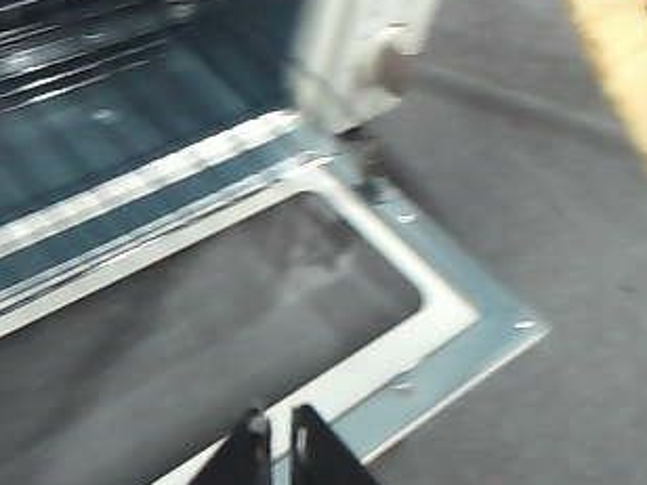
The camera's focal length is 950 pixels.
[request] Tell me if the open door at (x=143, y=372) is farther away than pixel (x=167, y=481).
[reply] Yes.
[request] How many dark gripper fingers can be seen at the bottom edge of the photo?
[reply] Two dark gripper fingers can be seen at the bottom edge.
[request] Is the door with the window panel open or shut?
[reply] The door is open.
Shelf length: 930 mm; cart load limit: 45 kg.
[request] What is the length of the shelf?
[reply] 930 mm
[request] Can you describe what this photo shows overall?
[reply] The photo looks down at a metal appliance resembling a small oven, with its windowed door folded down over a grey surface. Two dark gripper fingers point in from the bottom, and something yellow shows in the upper right corner. The picture is somewhat blurry.
